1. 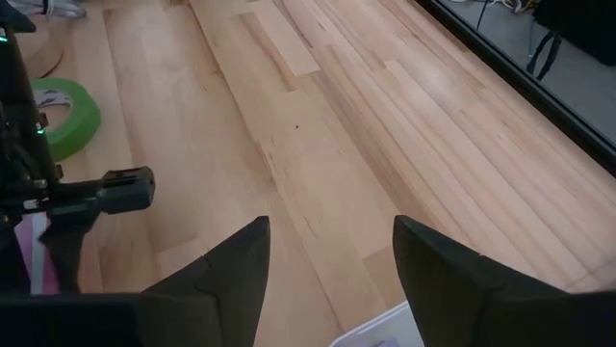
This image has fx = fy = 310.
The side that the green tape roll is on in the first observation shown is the left.
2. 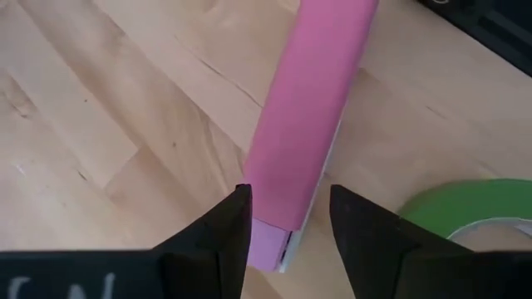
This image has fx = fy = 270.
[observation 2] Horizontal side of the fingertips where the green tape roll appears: right
